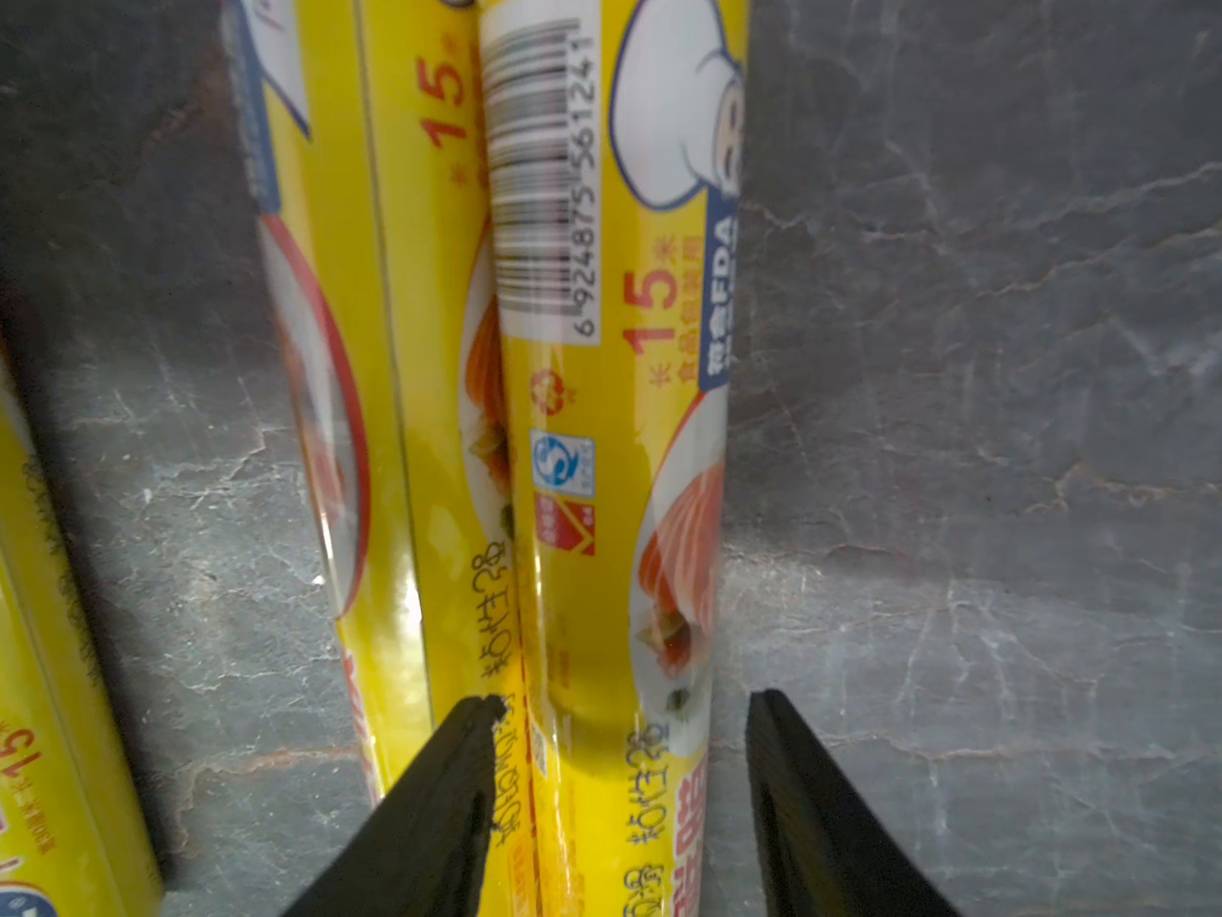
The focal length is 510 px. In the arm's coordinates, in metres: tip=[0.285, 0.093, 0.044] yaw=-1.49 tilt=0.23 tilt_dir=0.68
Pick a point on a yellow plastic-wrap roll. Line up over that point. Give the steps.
Yellow plastic-wrap roll: pixel (8, 753)
Going straight down, the gripper lands at: (619, 738)
Offset right in the picture ≈ -0.166 m
Offset up in the picture ≈ -0.037 m
Picture right, in the arm's axes = (cos(yaw), sin(yaw)) = (cos(-1.49), sin(-1.49)) = (0.081, -0.997)
Picture up, in the arm's axes = (-sin(yaw), cos(yaw)) = (0.997, 0.081)
Move = offset right · picture right + offset up · picture up = -0.166 · (0.081, -0.997) + (-0.037) · (0.997, 0.081) = (-0.050, 0.163) m
Goal = tip + move = (0.285, 0.093) + (-0.050, 0.163) = (0.235, 0.256) m
Distance to move = √((-0.050)² + 0.163²) = 0.170 m
Lined up before the move (within 0.02 m)? 0.170 ≥ 0.02, so no
